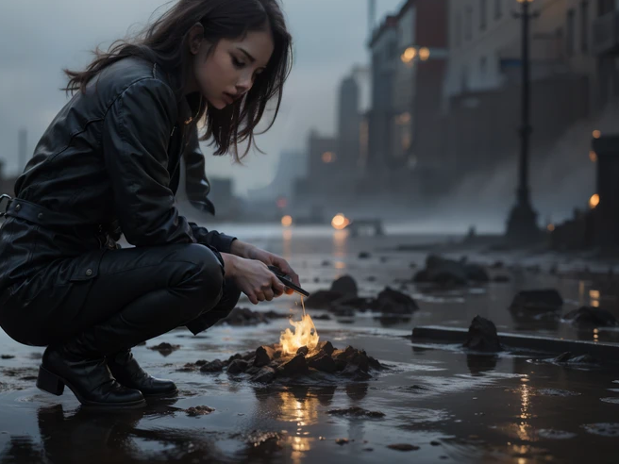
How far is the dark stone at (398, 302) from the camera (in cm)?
744.1
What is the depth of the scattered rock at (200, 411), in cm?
354.1
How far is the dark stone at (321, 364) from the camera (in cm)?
432.4
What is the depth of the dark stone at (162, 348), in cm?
539.1
